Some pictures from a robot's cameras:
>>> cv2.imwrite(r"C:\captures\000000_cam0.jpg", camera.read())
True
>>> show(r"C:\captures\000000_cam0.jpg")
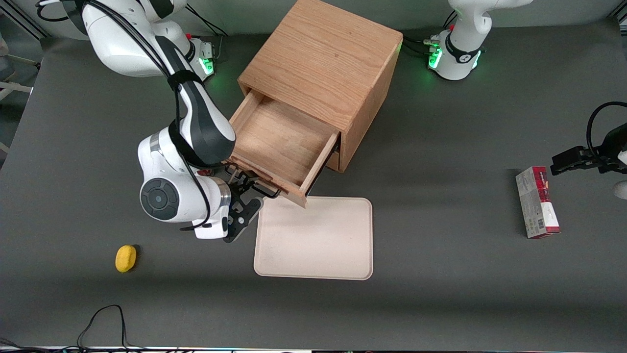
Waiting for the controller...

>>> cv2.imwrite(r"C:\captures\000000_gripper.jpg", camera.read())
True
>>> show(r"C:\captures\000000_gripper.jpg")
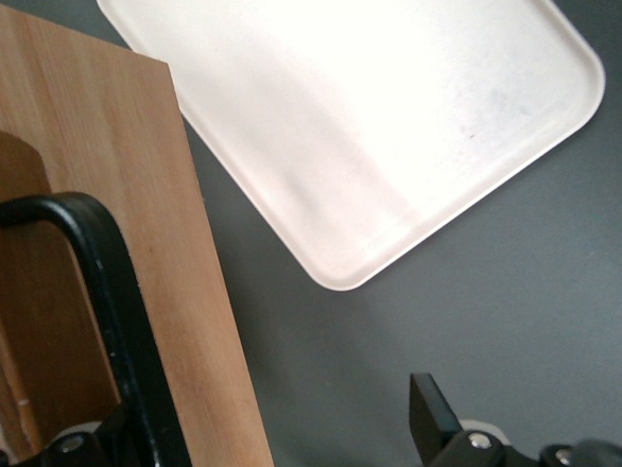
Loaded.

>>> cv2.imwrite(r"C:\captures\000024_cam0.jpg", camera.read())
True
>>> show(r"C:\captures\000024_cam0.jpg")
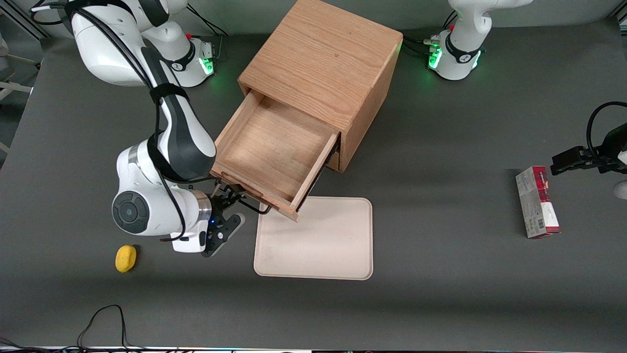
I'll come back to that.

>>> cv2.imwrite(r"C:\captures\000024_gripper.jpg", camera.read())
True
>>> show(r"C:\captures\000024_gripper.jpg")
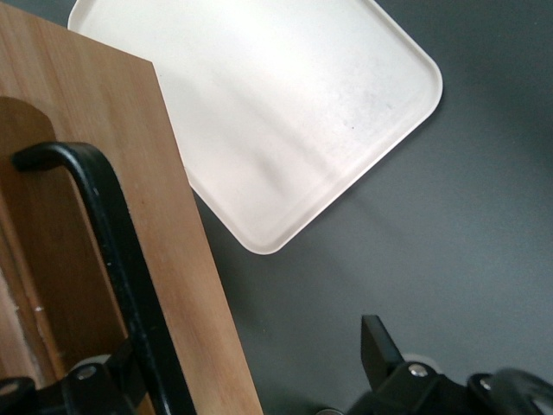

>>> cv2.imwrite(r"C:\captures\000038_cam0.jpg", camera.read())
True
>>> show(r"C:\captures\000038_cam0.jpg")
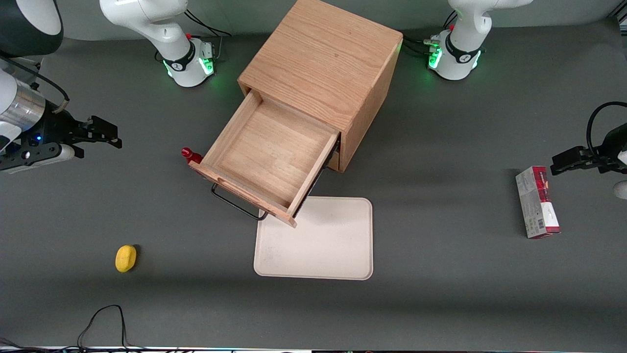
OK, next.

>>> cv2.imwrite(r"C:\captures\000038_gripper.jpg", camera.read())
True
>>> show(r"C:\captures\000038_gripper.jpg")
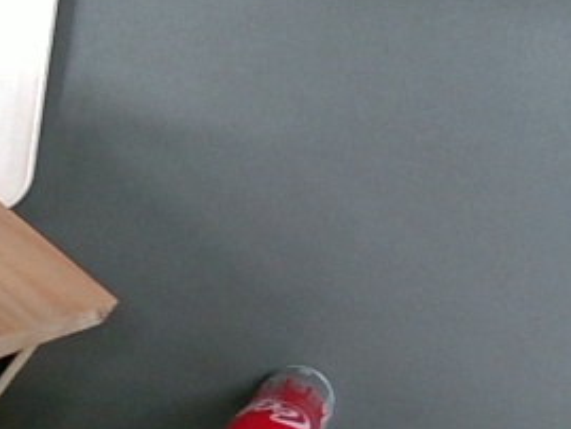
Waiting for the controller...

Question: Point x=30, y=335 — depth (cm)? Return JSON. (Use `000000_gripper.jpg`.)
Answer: {"value_cm": 12.3}

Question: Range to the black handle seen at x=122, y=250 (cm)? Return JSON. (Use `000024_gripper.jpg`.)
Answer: {"value_cm": 10.9}

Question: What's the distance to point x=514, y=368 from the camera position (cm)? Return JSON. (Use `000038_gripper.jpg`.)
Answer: {"value_cm": 54.4}

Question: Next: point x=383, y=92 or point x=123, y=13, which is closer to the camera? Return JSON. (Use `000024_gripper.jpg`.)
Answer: {"value": "point x=383, y=92"}

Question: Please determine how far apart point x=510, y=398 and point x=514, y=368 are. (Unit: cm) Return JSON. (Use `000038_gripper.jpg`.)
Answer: {"value_cm": 2.2}

